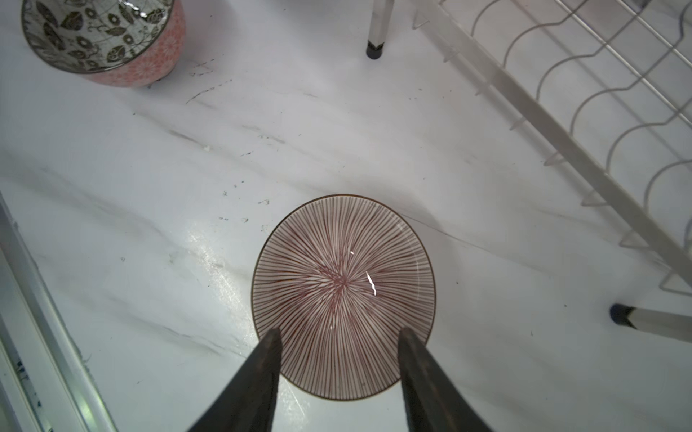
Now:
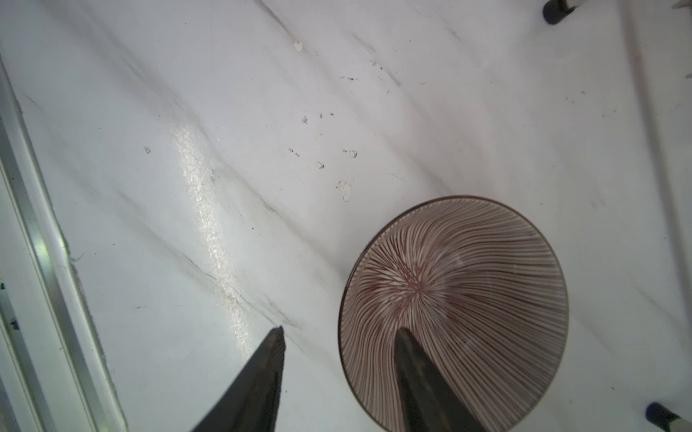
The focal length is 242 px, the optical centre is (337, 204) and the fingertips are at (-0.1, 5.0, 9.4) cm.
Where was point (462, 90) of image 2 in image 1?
[330, 126]
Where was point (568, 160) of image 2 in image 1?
[430, 138]
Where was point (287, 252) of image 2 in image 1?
[239, 294]
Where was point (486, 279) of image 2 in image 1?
[385, 253]
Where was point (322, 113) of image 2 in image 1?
[236, 184]
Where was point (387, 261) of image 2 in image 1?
[308, 269]
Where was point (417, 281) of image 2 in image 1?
[340, 276]
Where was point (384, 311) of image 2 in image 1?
[320, 310]
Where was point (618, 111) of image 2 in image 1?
[452, 90]
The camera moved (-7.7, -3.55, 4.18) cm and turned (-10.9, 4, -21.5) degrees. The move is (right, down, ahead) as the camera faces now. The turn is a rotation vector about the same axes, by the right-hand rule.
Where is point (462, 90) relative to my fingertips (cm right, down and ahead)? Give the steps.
Same point in image 1: (330, 126)
Lens distortion: small
Without the rotation = (330, 126) rotated by (10.9, -4, 21.5) degrees = (353, 72)
Disparity in x = 353 - 462 = -109 px
Pixels from centre = 353 - 337 = 16 px
Depth = (focal length * move right - pixels from centre * move ahead) / disparity = (242 * (-7.7) - 16 * 4.18) / (-109) = (-1863.4 - 66.88) / (-109) = -1930.28 / (-109) = 17.7 cm
Right of the camera ≈ 9.3 cm
Down from the camera ≈ -7.8 cm
From the fingertips = (right, down, depth) - fingertips = (9.3, -7.8, 17.7) - (-0.1, 5.0, 9.4) = (9.4, -12.8, 8.3) cm
Would the fingertips close on that exact spot? no
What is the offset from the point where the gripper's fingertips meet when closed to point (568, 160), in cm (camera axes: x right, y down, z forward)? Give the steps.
Same point in image 1: (430, 138)
Lens distortion: small
Without the rotation = (430, 138) rotated by (10.9, -4, 21.5) degrees = (443, 127)
Disparity in x = 443 - 568 = -125 px
Pixels from centre = 443 - 337 = 106 px
Depth = (focal length * move right - pixels from centre * move ahead) / disparity = (242 * (-7.7) - 106 * 4.18) / (-125) = (-1863.4 - 443.08) / (-125) = -2306.48 / (-125) = 18.5 cm
Right of the camera ≈ 17.8 cm
Down from the camera ≈ -3.2 cm
From the fingertips = (right, down, depth) - fingertips = (17.8, -3.2, 18.5) - (-0.1, 5.0, 9.4) = (17.9, -8.2, 9.1) cm
Would the fingertips close on that exact spot? no
